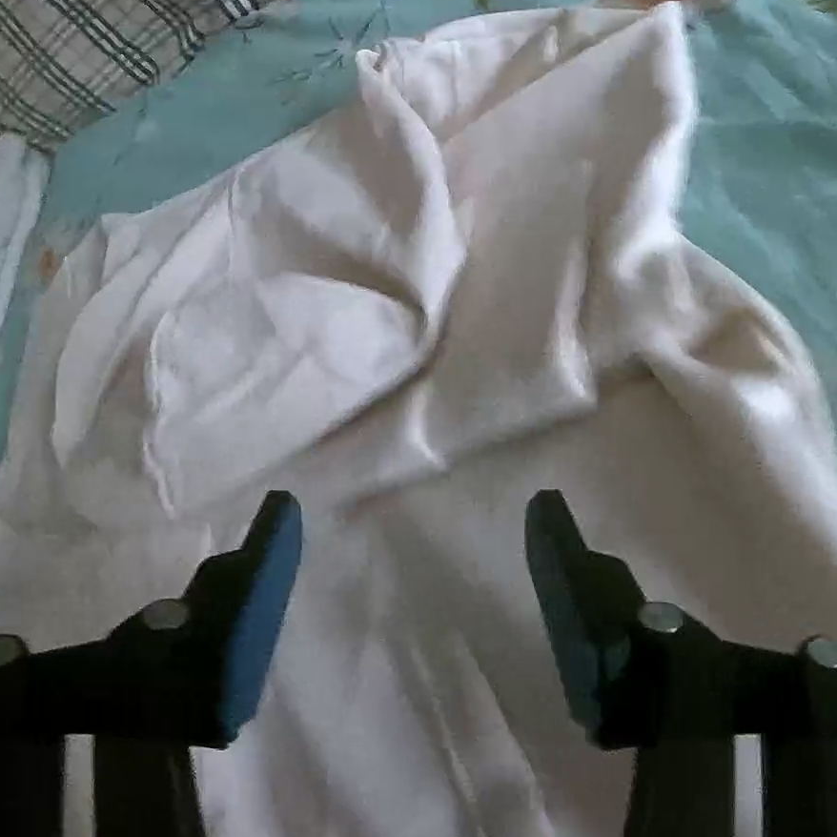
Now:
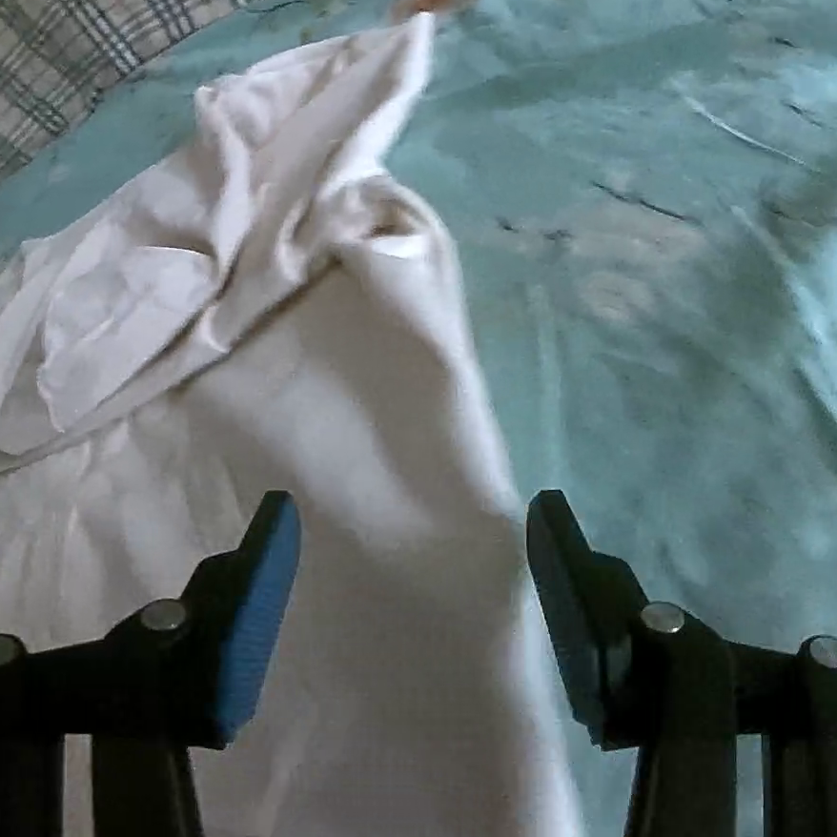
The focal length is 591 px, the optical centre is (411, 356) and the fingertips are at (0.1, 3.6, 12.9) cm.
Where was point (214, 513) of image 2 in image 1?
[461, 725]
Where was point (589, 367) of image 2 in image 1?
out of view
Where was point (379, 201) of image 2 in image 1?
[725, 308]
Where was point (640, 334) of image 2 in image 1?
out of view
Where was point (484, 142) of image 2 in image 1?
[814, 222]
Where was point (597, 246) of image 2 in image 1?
out of view
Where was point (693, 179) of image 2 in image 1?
out of view
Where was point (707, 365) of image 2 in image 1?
out of view
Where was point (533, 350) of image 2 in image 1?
out of view
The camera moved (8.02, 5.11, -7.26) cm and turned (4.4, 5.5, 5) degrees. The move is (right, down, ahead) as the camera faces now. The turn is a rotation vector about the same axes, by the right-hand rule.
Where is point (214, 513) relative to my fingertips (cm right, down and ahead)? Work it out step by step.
Same point in image 1: (461, 725)
Lens distortion: too large to triangulate
Depth ≈ 20.2 cm
Right of the camera ≈ -7.2 cm
Down from the camera ≈ 5.7 cm
From the fingertips = (right, down, depth) - fingertips = (-7.2, 5.7, 20.2) - (0.1, 3.6, 12.9) = (-7.3, 2.1, 7.3) cm
Between the fingers? no
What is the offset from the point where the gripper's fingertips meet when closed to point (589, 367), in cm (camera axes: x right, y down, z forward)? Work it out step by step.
Same point in image 1: out of view, so can't triangulate
Depth ≈ 15.5 cm
Right of the camera = (x - centre x) × depth / focal length = (589 - 411) × 15.5 / 591 = 4.7 cm
Down from the camera = (y - centre y) × depth / focal length = (367 - 356) × 15.5 / 591 = 0.3 cm
From the fingertips = (right, down, depth) - fingertips = (4.7, 0.3, 15.5) - (0.1, 3.6, 12.9) = (4.6, -3.3, 2.6) cm
Between the fingers? no
